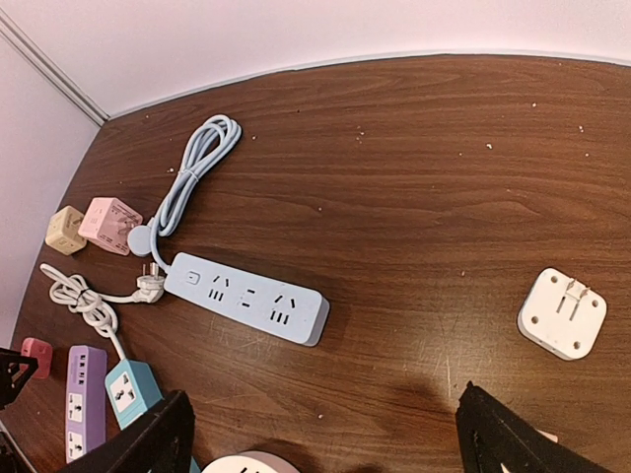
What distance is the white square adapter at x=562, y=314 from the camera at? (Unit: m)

0.197 m

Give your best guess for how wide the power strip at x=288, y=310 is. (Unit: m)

0.042 m

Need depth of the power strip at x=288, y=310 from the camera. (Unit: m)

0.261 m

